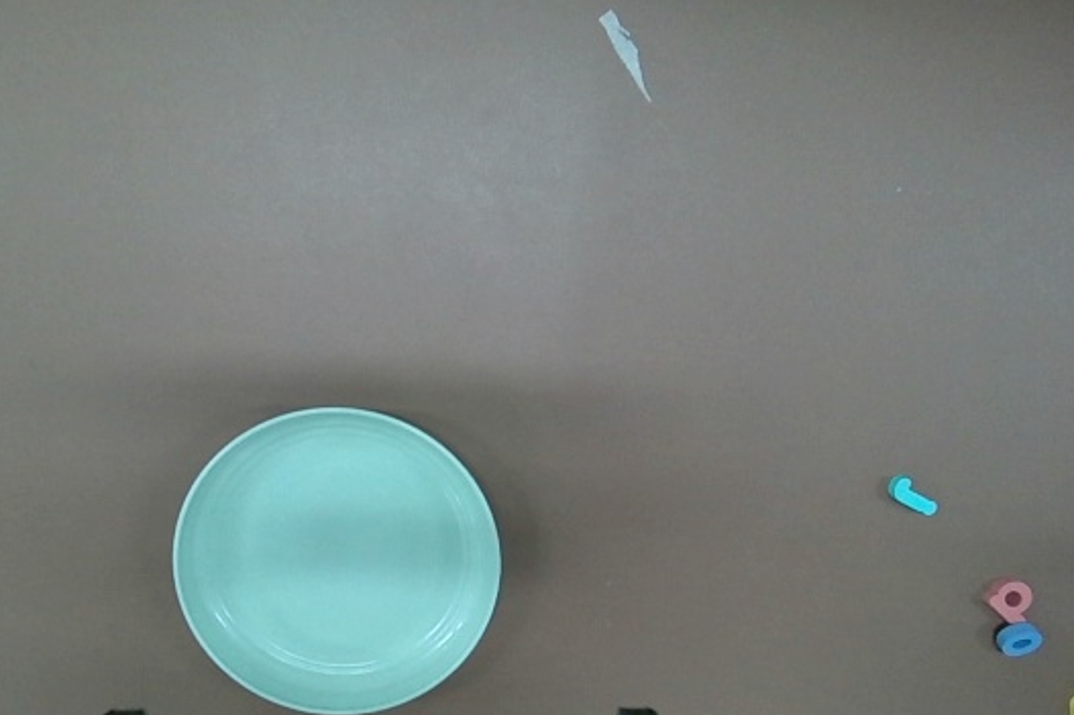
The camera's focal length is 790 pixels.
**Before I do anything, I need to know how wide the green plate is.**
approximately 19.8 centimetres

